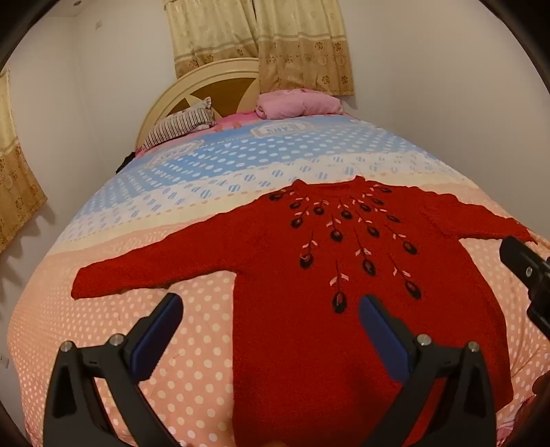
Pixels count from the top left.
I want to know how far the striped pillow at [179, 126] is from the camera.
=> 1240mm
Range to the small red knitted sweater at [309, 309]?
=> 214mm
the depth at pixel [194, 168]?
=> 659mm
